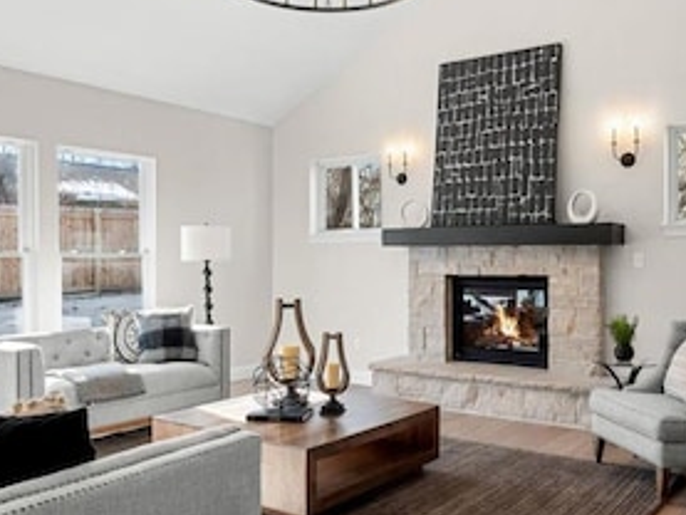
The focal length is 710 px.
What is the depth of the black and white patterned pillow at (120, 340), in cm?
530.5
